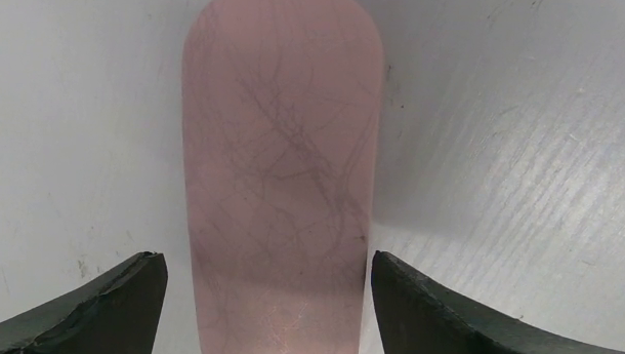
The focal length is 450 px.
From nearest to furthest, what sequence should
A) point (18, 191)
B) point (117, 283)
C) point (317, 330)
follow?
point (117, 283), point (317, 330), point (18, 191)

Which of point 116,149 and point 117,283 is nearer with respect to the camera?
point 117,283

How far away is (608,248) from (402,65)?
0.298ft

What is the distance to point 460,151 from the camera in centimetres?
15.4

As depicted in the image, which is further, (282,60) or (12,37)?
(12,37)

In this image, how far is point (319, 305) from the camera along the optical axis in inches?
5.79

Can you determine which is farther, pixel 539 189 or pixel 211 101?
pixel 539 189

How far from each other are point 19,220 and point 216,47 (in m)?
0.156

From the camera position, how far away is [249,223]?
138 millimetres

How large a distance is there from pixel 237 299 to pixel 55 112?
116mm

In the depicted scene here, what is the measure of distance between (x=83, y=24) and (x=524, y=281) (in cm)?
19.1

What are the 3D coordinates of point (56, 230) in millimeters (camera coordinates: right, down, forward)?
(-125, 26, 205)

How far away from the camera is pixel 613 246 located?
0.153 metres

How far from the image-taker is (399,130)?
156 mm

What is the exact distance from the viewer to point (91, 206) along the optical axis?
0.642 ft

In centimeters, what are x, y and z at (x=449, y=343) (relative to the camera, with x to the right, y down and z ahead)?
(2.6, 3.1, 8.5)

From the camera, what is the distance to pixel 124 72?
0.562 ft

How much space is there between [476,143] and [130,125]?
131 millimetres

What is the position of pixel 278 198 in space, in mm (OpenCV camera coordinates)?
(-11, 7, 135)

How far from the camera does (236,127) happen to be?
0.426 feet

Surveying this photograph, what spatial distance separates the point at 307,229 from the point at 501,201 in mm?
68

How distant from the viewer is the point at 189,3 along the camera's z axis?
15.7 cm

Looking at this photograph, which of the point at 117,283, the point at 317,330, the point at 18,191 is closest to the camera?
the point at 117,283
